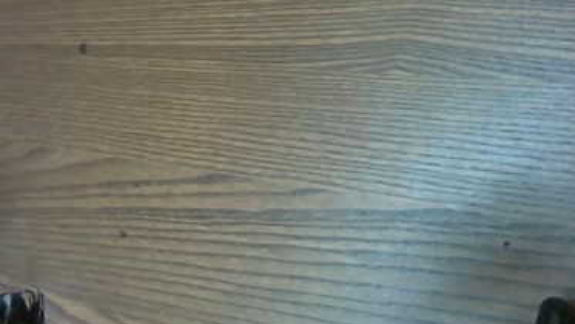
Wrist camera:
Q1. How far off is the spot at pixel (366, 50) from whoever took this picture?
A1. Approximately 32.4 cm

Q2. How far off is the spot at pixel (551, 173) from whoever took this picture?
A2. Approximately 27.5 cm

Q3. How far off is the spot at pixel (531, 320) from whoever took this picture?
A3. Approximately 27.5 cm

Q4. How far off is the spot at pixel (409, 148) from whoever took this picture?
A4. Approximately 30.8 cm

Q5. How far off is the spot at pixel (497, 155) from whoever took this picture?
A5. Approximately 28.7 cm

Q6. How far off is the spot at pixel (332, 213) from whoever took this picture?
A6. Approximately 32.6 cm

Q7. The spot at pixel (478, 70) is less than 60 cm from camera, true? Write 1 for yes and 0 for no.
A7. 1

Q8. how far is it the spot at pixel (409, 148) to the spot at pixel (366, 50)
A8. Approximately 7.1 cm

